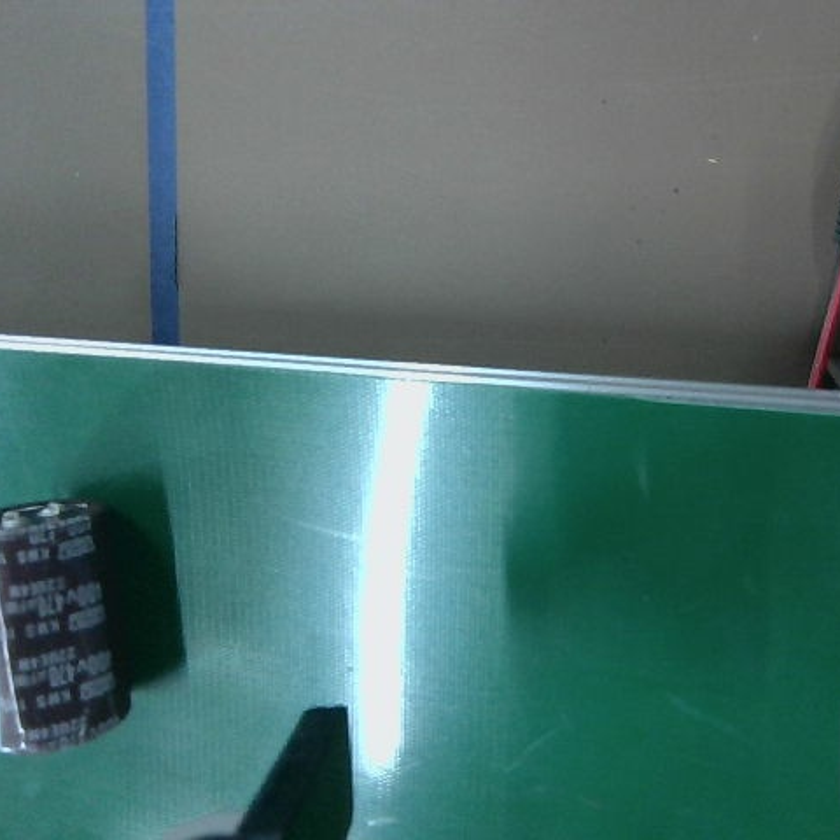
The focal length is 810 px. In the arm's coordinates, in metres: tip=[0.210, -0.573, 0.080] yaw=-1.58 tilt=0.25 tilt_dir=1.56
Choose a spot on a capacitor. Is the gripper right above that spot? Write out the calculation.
Capacitor: at (51, 622)
Where the gripper would land: (608, 679)
Offset right in the image: about -0.124 m
Offset up in the image: about 0.012 m
Image right, in the arm's axes = (cos(yaw), sin(yaw)) = (cos(-1.58), sin(-1.58)) = (-0.009, -1.000)
Image up, in the arm's axes = (-sin(yaw), cos(yaw)) = (1.000, -0.009)
Move = offset right * image right + offset up * image up = -0.124 * (-0.009, -1.000) + 0.012 * (1.000, -0.009) = (0.013, 0.124) m
Goal = tip + move = (0.210, -0.573) + (0.013, 0.124) = (0.223, -0.449) m
Distance to move = sqrt(0.013^2 + 0.124^2) = 0.125 m
Lined up (within 0.02 m)? 0.125 >= 0.02, so no
